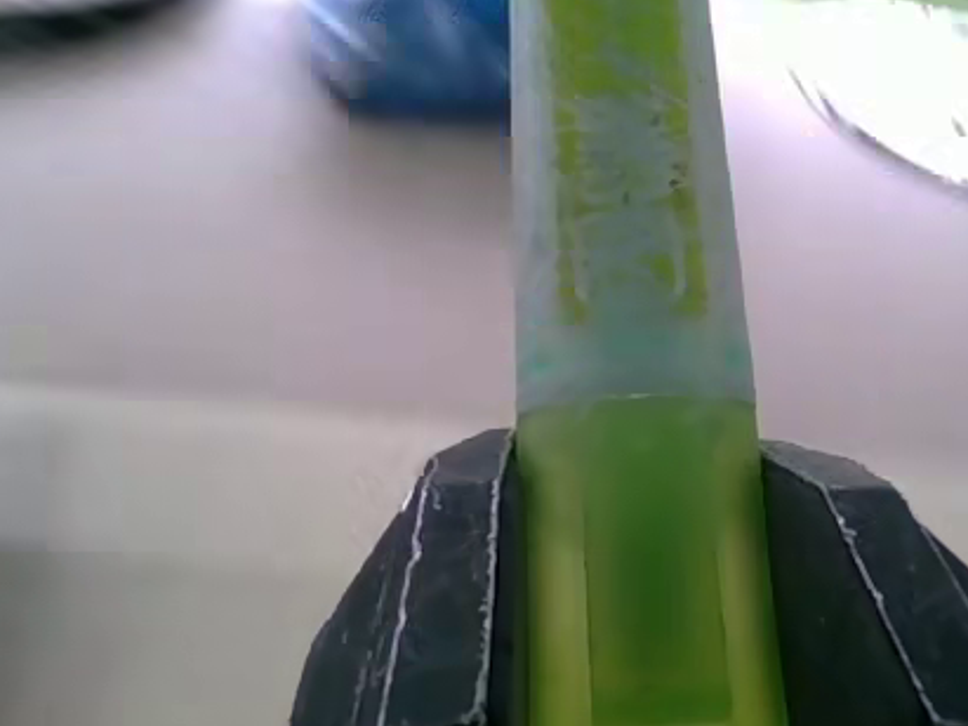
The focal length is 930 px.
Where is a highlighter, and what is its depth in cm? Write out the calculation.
Position in the image: (634, 319)
Edges: (518, 313), (743, 302)
Span in the image = √((743 − 518)² + (313 − 302)²) = 225 px
Real span ≈ 2.3 cm
Distance from the camera = focal length × real span ÷ span in the image = 930 × 2.3 ÷ 225 = 9.5 cm
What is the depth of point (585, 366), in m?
0.092
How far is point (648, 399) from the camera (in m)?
0.090
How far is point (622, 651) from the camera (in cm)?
8.3
